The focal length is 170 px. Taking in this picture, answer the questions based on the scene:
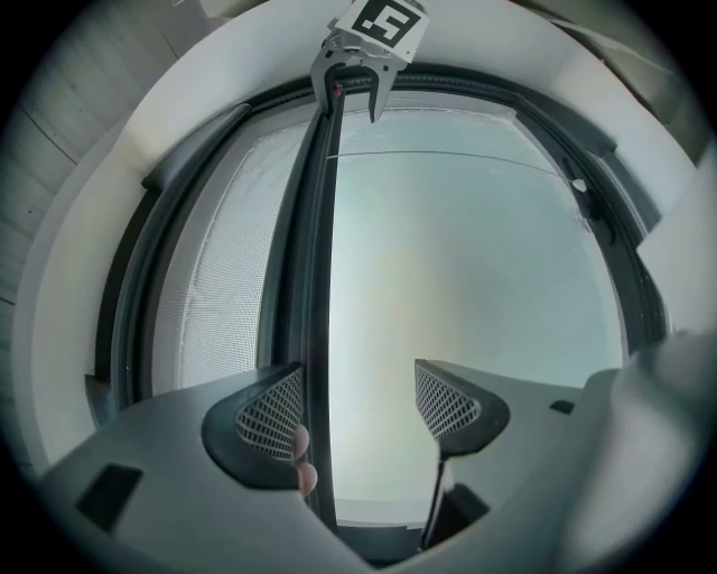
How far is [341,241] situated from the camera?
0.666 ft

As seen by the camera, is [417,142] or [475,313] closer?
[475,313]

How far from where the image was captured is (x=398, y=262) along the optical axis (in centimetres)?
18.3

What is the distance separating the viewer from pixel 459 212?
19.2cm

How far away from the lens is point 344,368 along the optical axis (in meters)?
0.16

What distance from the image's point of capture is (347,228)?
20.8 cm

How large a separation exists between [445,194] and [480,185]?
6.7cm

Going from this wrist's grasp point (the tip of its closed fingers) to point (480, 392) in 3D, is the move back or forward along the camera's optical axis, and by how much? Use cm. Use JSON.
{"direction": "back", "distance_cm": 6.5}

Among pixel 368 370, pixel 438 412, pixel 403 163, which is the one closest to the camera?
pixel 438 412

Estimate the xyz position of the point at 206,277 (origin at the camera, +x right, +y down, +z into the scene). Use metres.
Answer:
(-0.254, -0.012, 0.225)

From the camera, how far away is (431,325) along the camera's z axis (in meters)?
0.16

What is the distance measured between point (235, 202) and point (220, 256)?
4.86 inches

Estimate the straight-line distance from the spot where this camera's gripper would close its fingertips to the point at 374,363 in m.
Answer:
0.05

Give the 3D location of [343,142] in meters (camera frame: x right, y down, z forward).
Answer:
(-0.032, -0.283, 0.279)

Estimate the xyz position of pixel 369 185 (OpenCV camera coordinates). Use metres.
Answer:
(0.014, -0.146, 0.228)

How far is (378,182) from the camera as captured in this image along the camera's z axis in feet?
0.74

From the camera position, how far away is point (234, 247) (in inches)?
9.18

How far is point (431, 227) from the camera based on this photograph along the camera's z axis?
7.51 inches

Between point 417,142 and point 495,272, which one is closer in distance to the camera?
point 495,272

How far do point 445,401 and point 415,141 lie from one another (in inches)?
14.85

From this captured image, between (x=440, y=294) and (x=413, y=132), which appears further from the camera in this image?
(x=413, y=132)

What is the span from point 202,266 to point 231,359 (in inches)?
7.16

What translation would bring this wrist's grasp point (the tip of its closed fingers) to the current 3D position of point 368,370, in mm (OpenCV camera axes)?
(0, 30, 43)

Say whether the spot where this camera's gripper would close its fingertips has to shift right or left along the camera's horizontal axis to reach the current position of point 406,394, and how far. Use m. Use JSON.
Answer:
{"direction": "right", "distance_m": 0.036}

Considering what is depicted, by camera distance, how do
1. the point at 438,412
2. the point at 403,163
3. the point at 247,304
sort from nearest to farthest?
the point at 438,412 < the point at 247,304 < the point at 403,163

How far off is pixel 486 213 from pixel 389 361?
0.22 metres

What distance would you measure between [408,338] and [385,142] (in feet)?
1.10
